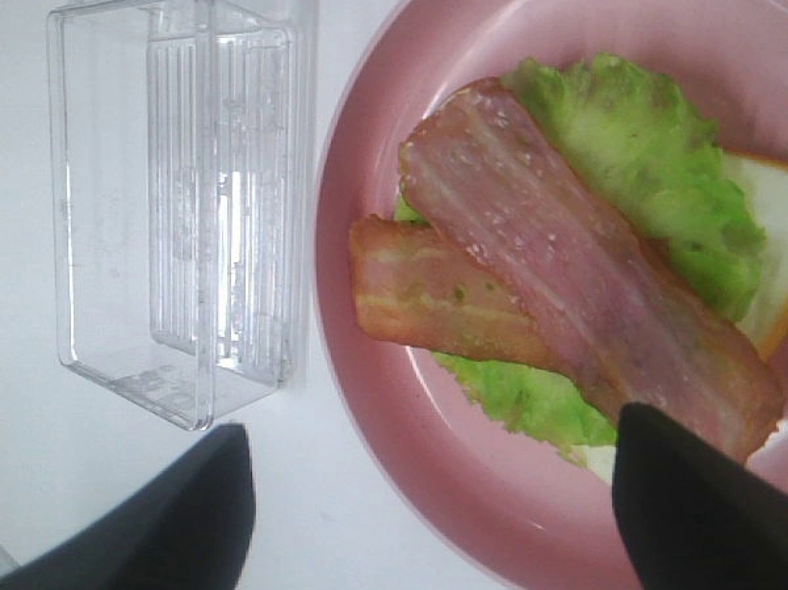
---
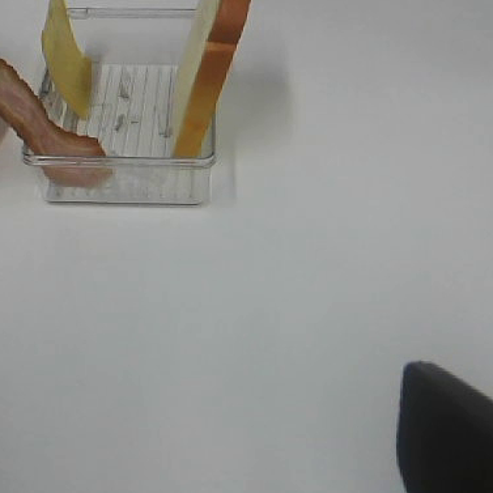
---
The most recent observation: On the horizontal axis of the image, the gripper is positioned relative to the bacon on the right.
